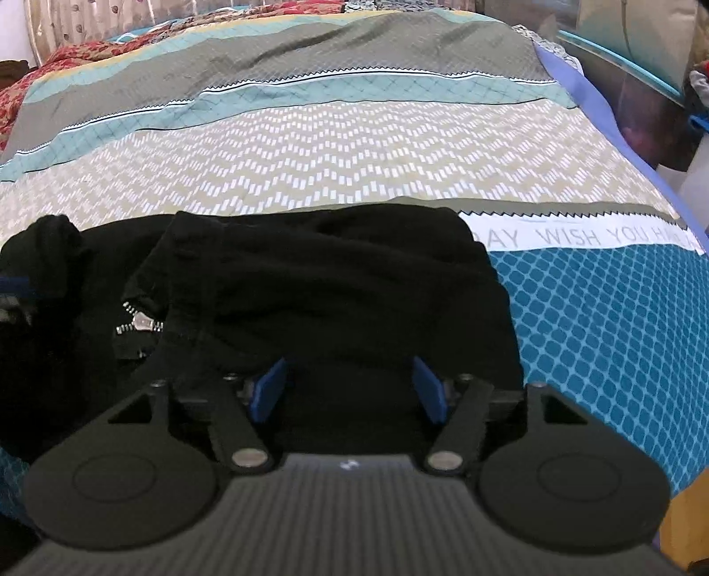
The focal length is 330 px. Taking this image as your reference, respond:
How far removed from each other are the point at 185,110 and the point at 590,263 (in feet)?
1.770

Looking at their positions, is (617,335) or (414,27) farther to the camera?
(414,27)

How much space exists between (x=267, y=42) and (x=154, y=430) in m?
0.624

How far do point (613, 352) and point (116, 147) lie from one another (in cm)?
58.7

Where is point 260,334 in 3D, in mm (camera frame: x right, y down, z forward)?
(-36, 20, 131)

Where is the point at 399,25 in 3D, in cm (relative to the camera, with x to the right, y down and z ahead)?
(9.0, -46.9, 45.2)

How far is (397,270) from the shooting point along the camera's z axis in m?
0.142

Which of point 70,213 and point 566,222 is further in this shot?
point 70,213

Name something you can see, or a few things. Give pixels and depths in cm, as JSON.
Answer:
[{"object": "bedspread", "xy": [354, 155], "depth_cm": 26.9}, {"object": "printed lettering", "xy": [576, 234], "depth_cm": 19.1}]

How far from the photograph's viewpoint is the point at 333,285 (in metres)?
0.134

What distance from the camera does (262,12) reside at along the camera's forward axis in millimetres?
614

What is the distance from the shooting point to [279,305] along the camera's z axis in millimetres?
133

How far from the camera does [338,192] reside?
0.229 meters

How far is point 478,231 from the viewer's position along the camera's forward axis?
0.628 feet

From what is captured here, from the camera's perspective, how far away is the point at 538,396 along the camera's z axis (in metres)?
0.075

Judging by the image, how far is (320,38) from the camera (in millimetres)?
452

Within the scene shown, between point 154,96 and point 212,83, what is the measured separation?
116mm

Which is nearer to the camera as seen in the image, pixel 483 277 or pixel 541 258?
pixel 483 277
